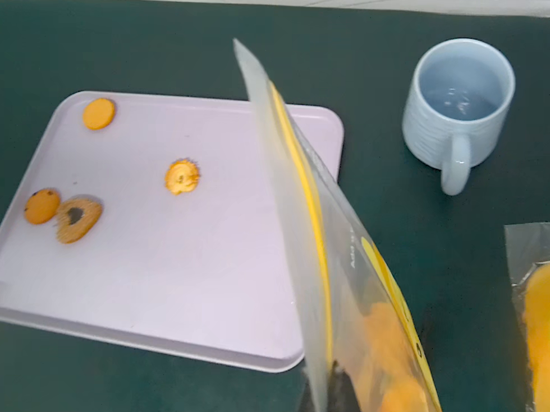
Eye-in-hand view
From where this photo was taken, how far away is the surface at column 21, row 306? Reply in plain English. Answer: Relative to the camera, the surface at column 21, row 306 sits at a depth of 46.3 cm.
How far away from the viewer does the surface at column 179, row 246 sit? Reply in plain English. Answer: From where the picture was taken, the surface at column 179, row 246 is about 44.2 cm away.
Compute the depth of the surface at column 528, row 19 in camera coordinates. Reply in plain English. Answer: Measured from the camera, the surface at column 528, row 19 is 44.1 cm away.
The surface at column 21, row 306 to the surface at column 179, row 246, how far? Reply in plain English. Answer: The distance from the surface at column 21, row 306 to the surface at column 179, row 246 is 18.3 cm.
